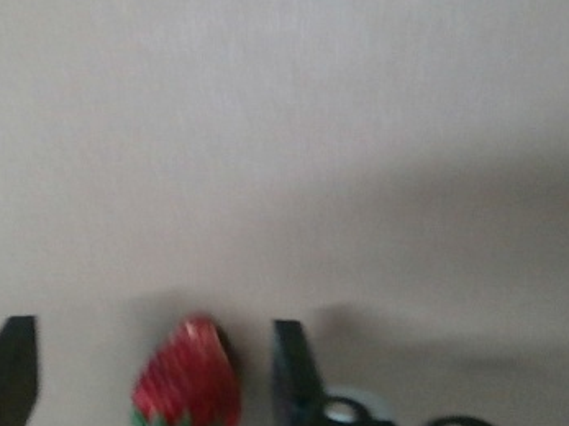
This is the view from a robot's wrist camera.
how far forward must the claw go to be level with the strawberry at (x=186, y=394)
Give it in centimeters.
1.0 cm.
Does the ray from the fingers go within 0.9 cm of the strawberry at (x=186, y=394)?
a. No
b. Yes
a.
